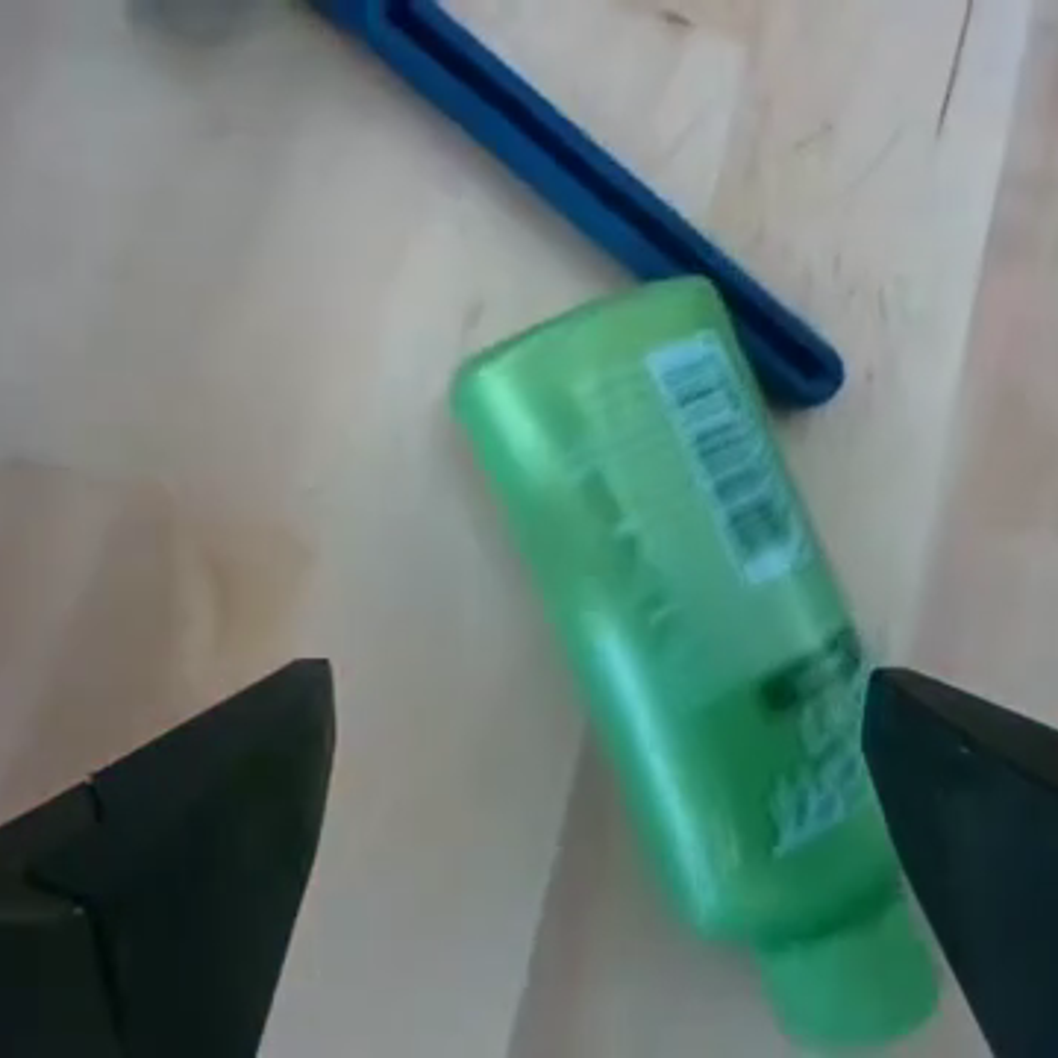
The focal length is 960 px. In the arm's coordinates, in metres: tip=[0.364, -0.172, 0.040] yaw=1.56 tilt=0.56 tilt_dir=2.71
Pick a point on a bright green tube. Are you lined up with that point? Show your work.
Bright green tube: at (700, 630)
Where the gripper would land: (576, 703)
Error right in the picture: about 0.013 m
Error up in the picture: about 0.009 m
Picture right, in the arm's axes = (cos(yaw), sin(yaw)) = (cos(1.56), sin(1.56)) = (0.011, 1.000)
Picture up, in the arm's axes = (-sin(yaw), cos(yaw)) = (-1.000, 0.011)
Move = error right * picture right + error up * picture up = 0.013 * (0.011, 1.000) + 0.009 * (-1.000, 0.011) = (-0.009, 0.013) m
New position = tip + move = (0.364, -0.172) + (-0.009, 0.013) = (0.355, -0.159) m
Length of the move = sqrt((-0.009)^2 + 0.013^2) = 0.016 m
Lined up (within 0.02 m)? 0.016 < 0.02, so yes
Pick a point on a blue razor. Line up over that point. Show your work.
Blue razor: at (568, 183)
Where the gripper would land: (576, 703)
Error right in the picture: about 0.002 m
Error up in the picture: about 0.075 m
Picture right, in the arm's axes = (cos(yaw), sin(yaw)) = (cos(1.56), sin(1.56)) = (0.011, 1.000)
Picture up, in the arm's axes = (-sin(yaw), cos(yaw)) = (-1.000, 0.011)
Move = error right * picture right + error up * picture up = 0.002 * (0.011, 1.000) + 0.075 * (-1.000, 0.011) = (-0.075, 0.003) m
New position = tip + move = (0.364, -0.172) + (-0.075, 0.003) = (0.289, -0.169) m
Length of the move = sqrt((-0.075)^2 + 0.003^2) = 0.075 m
Lined up before moving (within 0.02 m)? 0.075 >= 0.02, so no
